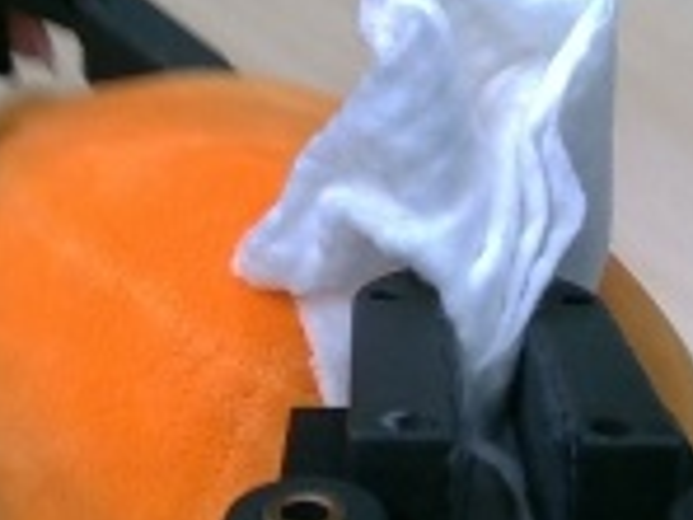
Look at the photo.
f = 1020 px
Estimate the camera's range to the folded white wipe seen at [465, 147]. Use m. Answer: 0.101 m
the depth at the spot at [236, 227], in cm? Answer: 11.3 cm
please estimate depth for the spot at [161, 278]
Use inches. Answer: 4.2 in
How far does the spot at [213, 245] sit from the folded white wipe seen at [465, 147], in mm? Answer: 30 mm
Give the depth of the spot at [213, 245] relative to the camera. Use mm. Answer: 111 mm
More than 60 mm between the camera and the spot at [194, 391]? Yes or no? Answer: yes
